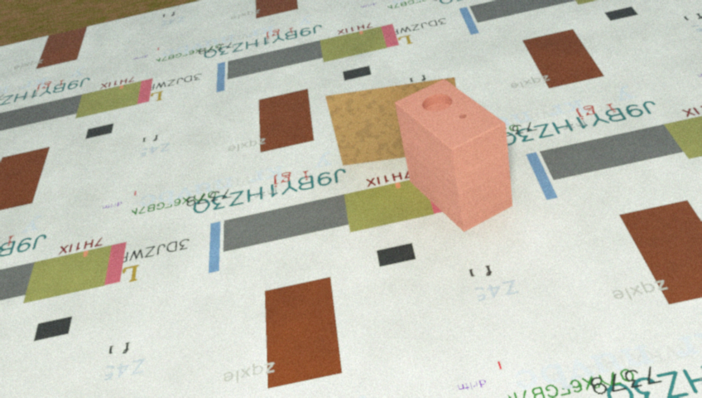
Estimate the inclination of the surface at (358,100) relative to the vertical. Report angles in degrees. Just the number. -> 0
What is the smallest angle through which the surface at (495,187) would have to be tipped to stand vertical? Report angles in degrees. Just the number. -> 0
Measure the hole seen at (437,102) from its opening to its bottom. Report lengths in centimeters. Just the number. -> 0.6
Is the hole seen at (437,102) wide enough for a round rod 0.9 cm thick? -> yes
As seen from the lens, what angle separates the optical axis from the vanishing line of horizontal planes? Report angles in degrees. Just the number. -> 39
